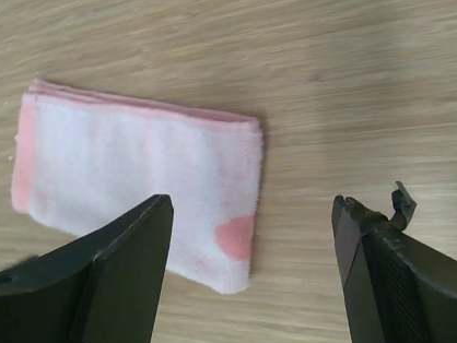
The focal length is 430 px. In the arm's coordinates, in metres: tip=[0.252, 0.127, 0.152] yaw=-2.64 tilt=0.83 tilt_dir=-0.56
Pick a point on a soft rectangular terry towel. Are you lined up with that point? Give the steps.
Soft rectangular terry towel: pixel (95, 151)
Where the gripper would land if it went straight down: (357, 151)
Offset right in the image: about -0.205 m
Offset up in the image: about -0.014 m
Image right, in the arm's axes = (cos(yaw), sin(yaw)) = (cos(-2.64), sin(-2.64)) = (-0.877, -0.481)
Image up, in the arm's axes = (-sin(yaw), cos(yaw)) = (0.481, -0.877)
Move = offset right * image right + offset up * image up = -0.205 * (-0.877, -0.481) + (-0.014) * (0.481, -0.877) = (0.173, 0.111) m
New position = tip + move = (0.252, 0.127) + (0.173, 0.111) = (0.425, 0.238) m
Distance to move = sqrt(0.173^2 + 0.111^2) = 0.206 m
Lined up (within 0.02 m)? 0.206 >= 0.02, so no
